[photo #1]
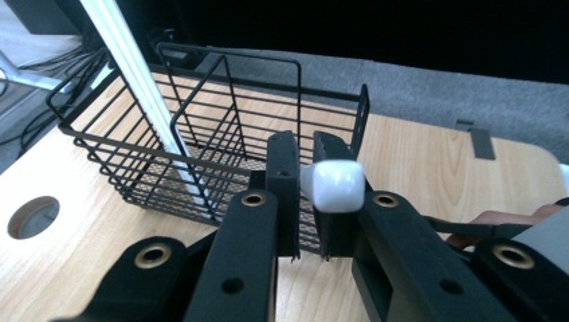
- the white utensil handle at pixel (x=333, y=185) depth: 76 millimetres
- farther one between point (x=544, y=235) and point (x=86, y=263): point (x=86, y=263)
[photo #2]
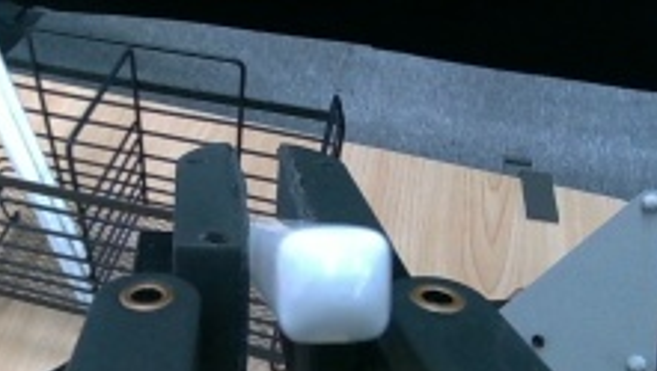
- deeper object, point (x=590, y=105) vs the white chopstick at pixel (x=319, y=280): point (x=590, y=105)
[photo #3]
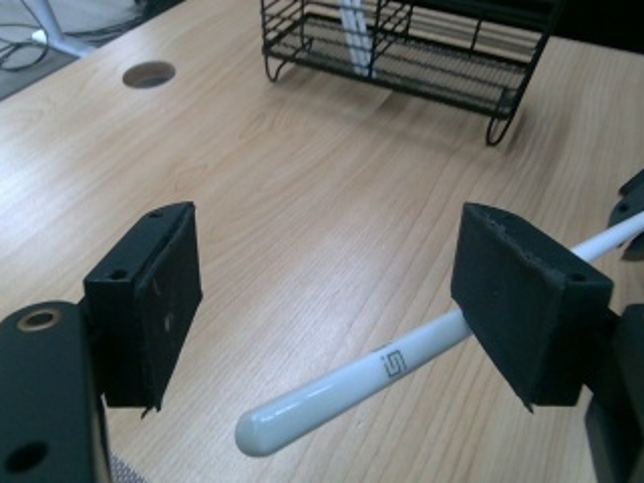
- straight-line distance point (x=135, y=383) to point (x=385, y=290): 184 millimetres
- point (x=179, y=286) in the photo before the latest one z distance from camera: 75 millimetres
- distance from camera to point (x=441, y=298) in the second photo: 82 millimetres
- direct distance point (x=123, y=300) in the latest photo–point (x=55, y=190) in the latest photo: 278 millimetres
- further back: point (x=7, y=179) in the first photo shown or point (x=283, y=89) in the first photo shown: point (x=7, y=179) in the first photo shown
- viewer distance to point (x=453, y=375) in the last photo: 215 millimetres
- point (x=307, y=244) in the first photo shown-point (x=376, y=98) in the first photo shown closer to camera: point (x=307, y=244) in the first photo shown
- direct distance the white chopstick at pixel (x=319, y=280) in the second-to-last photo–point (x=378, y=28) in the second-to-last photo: 1233 millimetres
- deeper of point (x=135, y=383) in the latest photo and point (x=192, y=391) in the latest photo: point (x=192, y=391) in the latest photo
